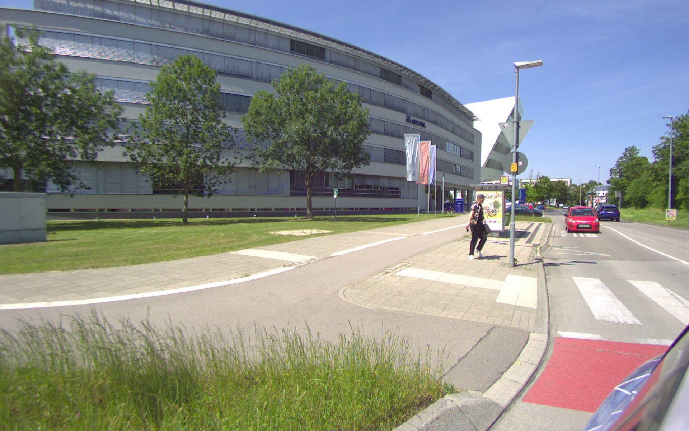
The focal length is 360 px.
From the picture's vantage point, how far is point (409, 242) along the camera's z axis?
1266 centimetres

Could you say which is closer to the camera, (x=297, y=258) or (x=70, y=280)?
(x=70, y=280)

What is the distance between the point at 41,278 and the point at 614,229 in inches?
1057

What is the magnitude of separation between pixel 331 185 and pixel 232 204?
1127cm

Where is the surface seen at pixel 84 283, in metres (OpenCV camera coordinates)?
(-4.58, 1.25, 6.40)

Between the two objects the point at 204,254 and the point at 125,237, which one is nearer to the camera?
the point at 204,254

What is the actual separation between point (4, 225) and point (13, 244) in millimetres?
941

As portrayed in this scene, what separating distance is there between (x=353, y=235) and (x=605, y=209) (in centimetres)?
3252

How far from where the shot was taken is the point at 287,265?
8246mm

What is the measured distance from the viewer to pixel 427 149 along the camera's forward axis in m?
34.2

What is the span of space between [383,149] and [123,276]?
3878 cm

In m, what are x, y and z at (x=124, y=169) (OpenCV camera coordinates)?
(-18.52, -3.47, 30.65)

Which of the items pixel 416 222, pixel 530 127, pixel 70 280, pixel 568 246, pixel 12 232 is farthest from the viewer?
pixel 416 222

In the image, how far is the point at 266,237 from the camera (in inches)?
516

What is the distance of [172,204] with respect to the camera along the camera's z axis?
32.0 m

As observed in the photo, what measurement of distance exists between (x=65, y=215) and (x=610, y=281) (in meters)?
35.8

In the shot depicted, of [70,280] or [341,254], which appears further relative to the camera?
[341,254]

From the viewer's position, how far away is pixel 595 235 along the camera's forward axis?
18.5 metres

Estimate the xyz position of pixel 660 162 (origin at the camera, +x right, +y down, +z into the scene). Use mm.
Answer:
(55637, -8204, 61847)

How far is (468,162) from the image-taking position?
66462 mm

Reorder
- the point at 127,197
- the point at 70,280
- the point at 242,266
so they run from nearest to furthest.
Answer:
the point at 70,280 < the point at 242,266 < the point at 127,197

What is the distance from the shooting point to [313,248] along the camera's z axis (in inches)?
428

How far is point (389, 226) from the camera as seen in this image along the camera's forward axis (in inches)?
794
